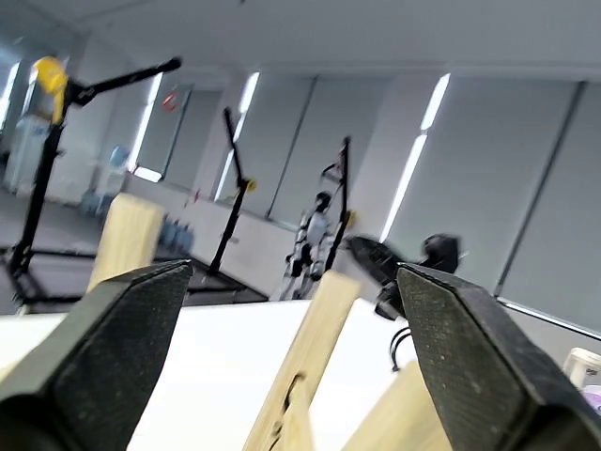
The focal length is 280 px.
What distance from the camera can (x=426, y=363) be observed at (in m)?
0.078

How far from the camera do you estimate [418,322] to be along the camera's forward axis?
0.273ft

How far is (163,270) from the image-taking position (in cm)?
8.3

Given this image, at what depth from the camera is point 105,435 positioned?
57mm

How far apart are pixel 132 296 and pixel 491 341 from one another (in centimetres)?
7.7

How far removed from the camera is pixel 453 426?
2.55 inches

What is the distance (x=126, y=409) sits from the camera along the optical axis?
0.210ft

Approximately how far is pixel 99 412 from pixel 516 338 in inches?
3.24

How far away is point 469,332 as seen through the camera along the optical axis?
0.061 meters

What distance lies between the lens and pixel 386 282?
0.296m

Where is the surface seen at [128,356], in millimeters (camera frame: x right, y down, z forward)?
(-39, 25, 65)

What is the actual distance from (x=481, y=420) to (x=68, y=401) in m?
0.076

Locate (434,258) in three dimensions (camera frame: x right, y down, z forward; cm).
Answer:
(13.5, 1.3, 28.9)

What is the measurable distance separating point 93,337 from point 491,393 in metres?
0.076

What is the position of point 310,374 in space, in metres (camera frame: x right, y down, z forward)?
(0.005, 0.062, 0.137)

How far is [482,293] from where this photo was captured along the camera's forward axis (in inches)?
2.63
